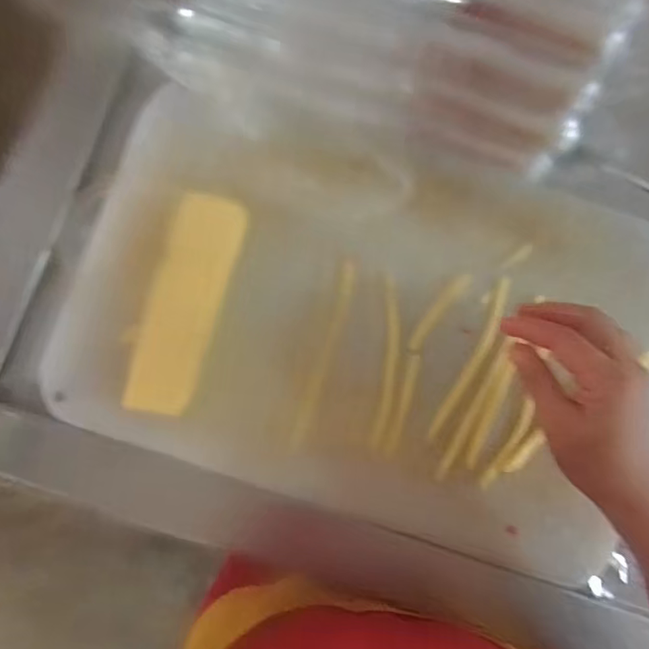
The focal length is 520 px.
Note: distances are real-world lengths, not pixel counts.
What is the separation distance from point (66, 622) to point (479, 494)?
46.79 inches

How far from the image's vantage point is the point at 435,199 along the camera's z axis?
0.411m

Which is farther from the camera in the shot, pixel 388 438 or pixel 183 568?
pixel 183 568

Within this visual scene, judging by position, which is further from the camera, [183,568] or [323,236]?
[183,568]

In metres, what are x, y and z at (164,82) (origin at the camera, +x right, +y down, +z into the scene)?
(-0.125, -0.188, 0.403)

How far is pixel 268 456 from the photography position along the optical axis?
38.3 cm

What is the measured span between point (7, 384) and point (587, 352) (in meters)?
0.415

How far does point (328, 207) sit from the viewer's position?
40.7cm

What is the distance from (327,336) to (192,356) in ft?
0.334

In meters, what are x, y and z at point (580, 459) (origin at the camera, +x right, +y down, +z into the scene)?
(0.152, 0.080, 0.307)

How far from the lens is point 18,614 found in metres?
1.184

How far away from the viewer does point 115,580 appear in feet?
3.888

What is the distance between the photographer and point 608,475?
299 mm

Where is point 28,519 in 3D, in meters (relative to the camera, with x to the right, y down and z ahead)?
(-0.684, 0.450, 1.193)

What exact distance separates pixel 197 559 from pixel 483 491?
3.170ft

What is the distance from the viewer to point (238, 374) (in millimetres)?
388

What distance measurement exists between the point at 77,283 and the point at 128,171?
3.75 inches

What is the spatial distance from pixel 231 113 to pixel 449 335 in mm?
239

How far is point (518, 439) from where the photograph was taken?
1.291ft

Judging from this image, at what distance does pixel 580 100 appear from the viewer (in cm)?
38.0

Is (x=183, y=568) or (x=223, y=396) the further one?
(x=183, y=568)
